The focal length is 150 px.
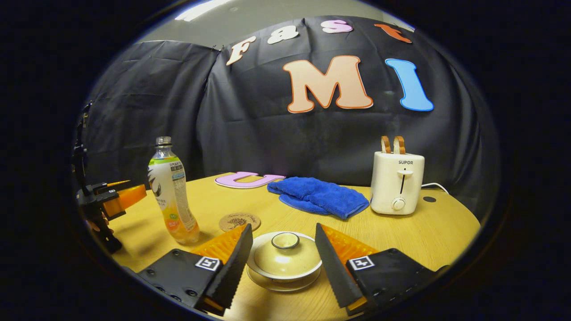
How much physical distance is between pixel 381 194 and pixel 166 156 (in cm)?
47.9

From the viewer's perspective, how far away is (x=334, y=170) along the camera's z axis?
652mm

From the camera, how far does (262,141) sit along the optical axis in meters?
0.814

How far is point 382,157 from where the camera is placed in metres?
0.303

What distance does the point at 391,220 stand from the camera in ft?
0.876

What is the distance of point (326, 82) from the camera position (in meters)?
0.540

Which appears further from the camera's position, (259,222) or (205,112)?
(205,112)

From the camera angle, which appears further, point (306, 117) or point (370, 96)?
point (306, 117)

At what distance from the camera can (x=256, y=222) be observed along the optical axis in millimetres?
306

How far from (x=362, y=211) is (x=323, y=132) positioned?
1.408 ft

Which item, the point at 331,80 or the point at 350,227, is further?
the point at 331,80

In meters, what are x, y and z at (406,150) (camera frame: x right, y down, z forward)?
(0.509, -0.063, 0.448)

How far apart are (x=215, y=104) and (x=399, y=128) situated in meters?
1.175

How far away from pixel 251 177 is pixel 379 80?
0.889 m

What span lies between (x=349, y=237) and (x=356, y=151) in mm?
565

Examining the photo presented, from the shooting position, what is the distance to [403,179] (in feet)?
0.852

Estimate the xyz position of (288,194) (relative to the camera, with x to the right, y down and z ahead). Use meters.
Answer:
(0.009, 0.125, 0.496)

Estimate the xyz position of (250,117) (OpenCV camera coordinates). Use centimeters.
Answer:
(-21.5, -32.5, 81.9)

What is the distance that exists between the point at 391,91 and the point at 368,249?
0.673 meters

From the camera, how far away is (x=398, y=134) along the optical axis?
46.0cm

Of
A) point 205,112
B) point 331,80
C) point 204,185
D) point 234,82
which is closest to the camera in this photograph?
point 331,80

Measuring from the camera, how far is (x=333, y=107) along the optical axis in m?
0.569

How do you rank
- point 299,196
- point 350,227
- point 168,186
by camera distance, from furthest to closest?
point 299,196
point 350,227
point 168,186
